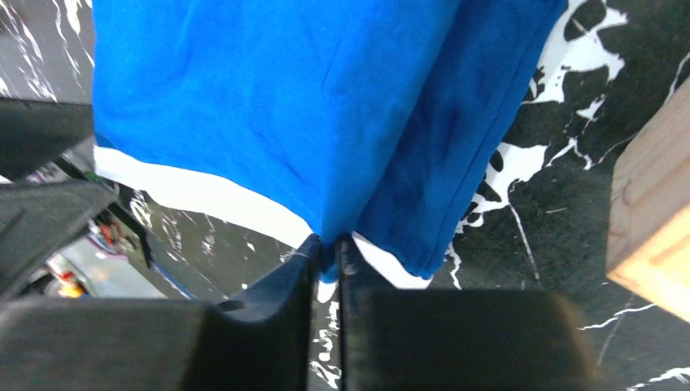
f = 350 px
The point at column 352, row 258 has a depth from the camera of 11cm.
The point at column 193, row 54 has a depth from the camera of 15cm.
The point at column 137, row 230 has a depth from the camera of 35cm.
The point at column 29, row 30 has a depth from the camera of 26cm.
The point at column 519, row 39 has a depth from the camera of 9cm.
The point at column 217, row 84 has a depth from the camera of 15cm.
